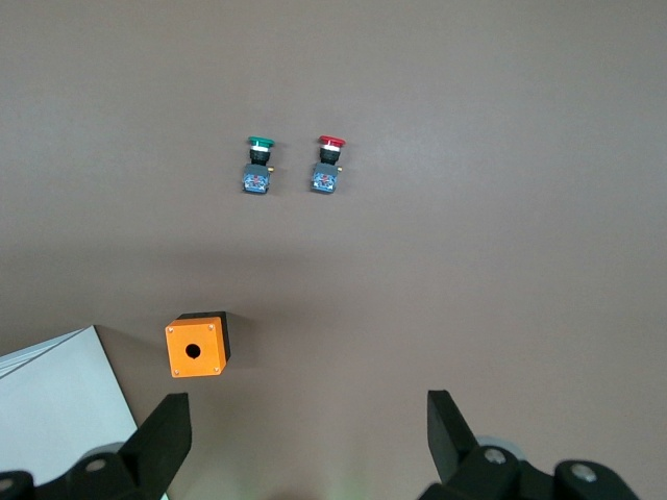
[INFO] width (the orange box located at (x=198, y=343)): 3 in
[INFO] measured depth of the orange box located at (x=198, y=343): 23 in
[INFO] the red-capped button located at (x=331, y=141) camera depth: 23 in
